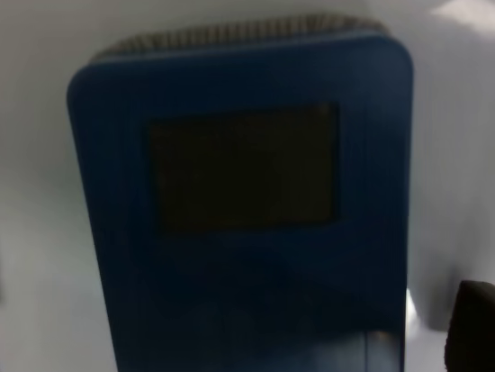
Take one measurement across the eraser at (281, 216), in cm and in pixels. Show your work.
Actual size ≈ 5.4 cm
Endpoints: (89, 216), (408, 216)
Size in pixels = 408 − 89 = 319 px
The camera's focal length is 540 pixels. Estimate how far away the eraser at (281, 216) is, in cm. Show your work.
Distance = focal length × actual size ÷ size in pixels = 540 × 5.4 ÷ 319 = 9.1 cm
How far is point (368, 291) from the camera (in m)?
0.096
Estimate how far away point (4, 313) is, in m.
0.131
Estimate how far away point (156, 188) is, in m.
0.093
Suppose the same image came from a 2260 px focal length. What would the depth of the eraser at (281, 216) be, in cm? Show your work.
Distance = focal length × actual size ÷ size in pixels = 2260 × 5.4 ÷ 319 = 38.3 cm
